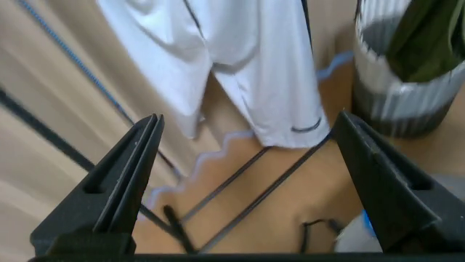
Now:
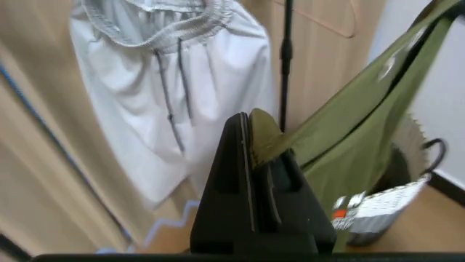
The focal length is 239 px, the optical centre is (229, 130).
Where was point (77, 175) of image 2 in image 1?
[112, 106]
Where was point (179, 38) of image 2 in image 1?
out of view
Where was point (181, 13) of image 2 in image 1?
out of view
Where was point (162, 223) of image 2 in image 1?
[205, 158]
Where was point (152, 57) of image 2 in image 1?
out of view
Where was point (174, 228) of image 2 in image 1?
[217, 160]
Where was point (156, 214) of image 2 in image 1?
[197, 149]
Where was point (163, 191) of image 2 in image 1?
[193, 98]
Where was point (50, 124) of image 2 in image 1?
[72, 49]
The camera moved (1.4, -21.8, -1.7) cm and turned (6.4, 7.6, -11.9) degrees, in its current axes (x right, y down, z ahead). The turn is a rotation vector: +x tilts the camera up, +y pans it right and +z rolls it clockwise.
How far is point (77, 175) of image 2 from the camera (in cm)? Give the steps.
Match in image 1: (112, 106)
Lens distortion: small
Corrected for the turn = (112, 106) rotated by (-6.4, -7.6, 11.9) degrees = (77, 103)
Disparity in y = 103 - 175 = -72 px
Pixels from centre = 103 - 130 = -27 px
Depth = (focal length * move down - pixels from centre * move ahead) / disparity = (239 * (-21.8) - (-27) * (-1.7)) / (-72) = (-5210.2 - 45.9) / (-72) = -5256.1 / (-72) = 73.0 cm
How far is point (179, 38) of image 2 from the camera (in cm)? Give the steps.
Match in image 1: out of view, so can't triangulate
Estimated depth ~ 37.9 cm
